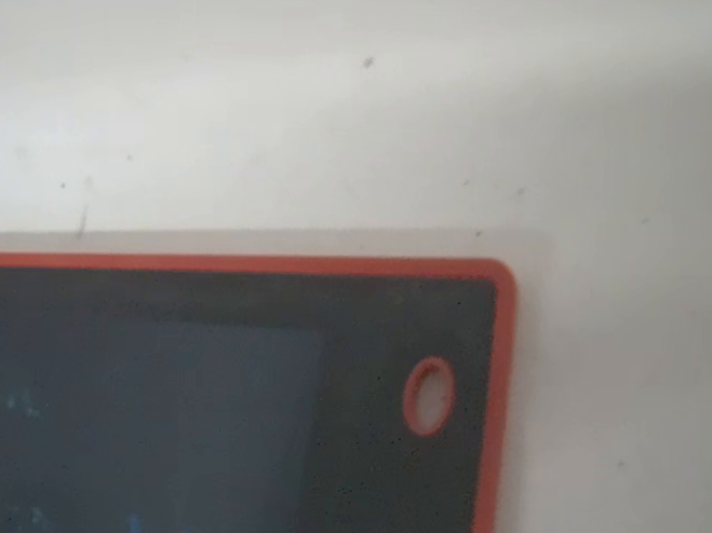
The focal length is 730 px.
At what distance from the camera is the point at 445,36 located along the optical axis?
140mm

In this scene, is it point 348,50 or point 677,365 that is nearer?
point 677,365

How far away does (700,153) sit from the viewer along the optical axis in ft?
0.416

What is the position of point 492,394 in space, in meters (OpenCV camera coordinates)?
(0.020, 0.020, 0.123)

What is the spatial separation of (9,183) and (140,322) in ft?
0.162

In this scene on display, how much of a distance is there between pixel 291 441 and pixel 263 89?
0.208 feet

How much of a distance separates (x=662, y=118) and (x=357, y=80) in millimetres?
48

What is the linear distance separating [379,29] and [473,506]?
0.256ft

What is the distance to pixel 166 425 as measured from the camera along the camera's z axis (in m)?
0.131

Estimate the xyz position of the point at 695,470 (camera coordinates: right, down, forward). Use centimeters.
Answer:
(4.7, 2.8, 11.5)

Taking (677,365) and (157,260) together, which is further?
(157,260)

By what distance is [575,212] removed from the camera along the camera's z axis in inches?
5.10

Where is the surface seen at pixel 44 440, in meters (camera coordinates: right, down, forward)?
(-0.063, 0.032, 0.136)

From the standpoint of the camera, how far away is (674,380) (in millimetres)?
119

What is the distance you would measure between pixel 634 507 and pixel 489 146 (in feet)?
0.190

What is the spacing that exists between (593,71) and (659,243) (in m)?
0.028

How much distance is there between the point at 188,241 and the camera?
0.143m

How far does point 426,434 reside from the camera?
0.400ft

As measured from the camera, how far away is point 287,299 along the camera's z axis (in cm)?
13.4

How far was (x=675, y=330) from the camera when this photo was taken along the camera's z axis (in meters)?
0.121
